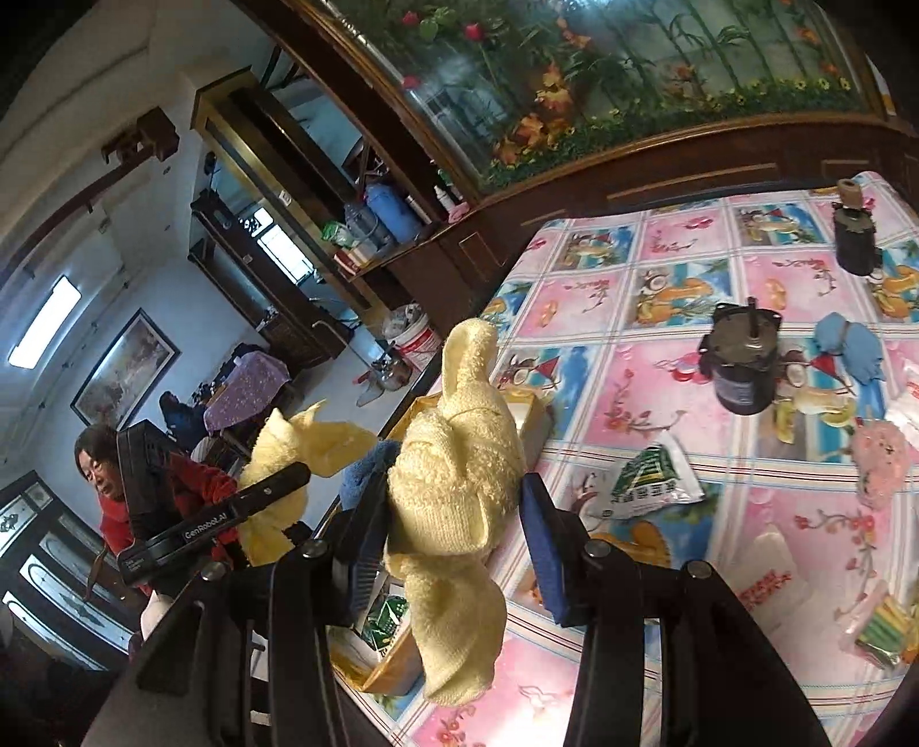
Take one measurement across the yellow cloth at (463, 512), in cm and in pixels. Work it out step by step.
Real span ≈ 3.7 cm
Edges: (390, 503), (509, 518)
Apparent span = √((509 - 390)² + (518 - 503)²) = 120 px
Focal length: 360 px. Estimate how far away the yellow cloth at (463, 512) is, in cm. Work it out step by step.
Distance = focal length · real span / apparent span = 360 · 3.7 / 120 = 11.1 cm
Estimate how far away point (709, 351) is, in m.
0.201
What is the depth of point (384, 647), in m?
0.235
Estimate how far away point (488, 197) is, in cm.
135.8
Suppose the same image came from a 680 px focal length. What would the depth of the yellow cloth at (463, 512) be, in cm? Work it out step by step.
Distance = focal length · real span / apparent span = 680 · 3.7 / 120 = 21.0 cm
